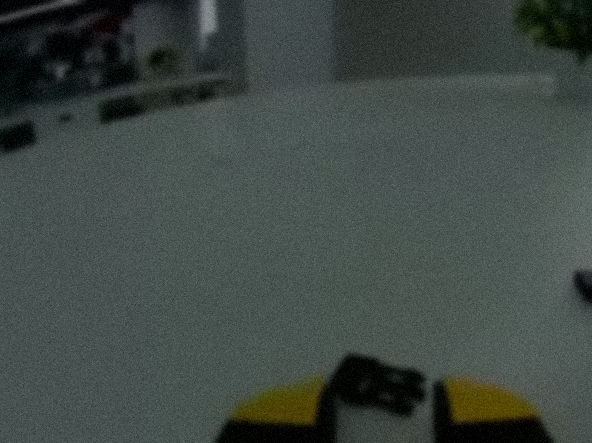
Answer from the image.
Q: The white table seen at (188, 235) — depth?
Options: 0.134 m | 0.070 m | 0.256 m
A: 0.256 m
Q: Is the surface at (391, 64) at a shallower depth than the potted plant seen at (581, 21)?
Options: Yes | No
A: No
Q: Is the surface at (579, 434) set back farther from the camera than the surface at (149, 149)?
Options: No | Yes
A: No
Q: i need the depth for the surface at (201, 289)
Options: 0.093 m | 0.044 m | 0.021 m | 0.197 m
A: 0.197 m
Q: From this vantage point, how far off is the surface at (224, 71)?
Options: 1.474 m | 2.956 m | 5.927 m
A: 2.956 m
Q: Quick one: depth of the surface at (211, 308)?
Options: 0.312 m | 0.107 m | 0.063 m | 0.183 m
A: 0.183 m
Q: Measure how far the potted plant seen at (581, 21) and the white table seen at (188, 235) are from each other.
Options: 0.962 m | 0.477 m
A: 0.962 m
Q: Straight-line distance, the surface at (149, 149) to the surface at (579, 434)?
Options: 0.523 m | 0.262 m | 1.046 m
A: 0.523 m
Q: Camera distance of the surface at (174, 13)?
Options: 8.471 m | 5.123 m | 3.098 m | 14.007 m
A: 5.123 m
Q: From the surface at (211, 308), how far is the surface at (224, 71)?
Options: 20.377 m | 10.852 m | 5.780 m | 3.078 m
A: 3.078 m
